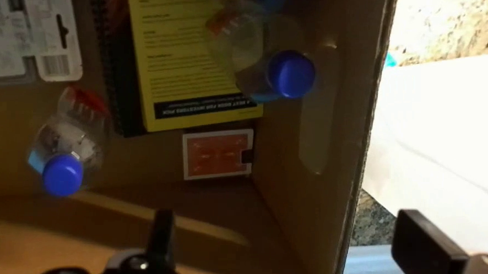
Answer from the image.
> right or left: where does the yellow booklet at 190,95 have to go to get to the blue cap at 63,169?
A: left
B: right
A
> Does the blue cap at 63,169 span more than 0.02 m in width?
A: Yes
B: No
A
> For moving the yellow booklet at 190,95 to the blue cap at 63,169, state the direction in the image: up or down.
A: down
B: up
A
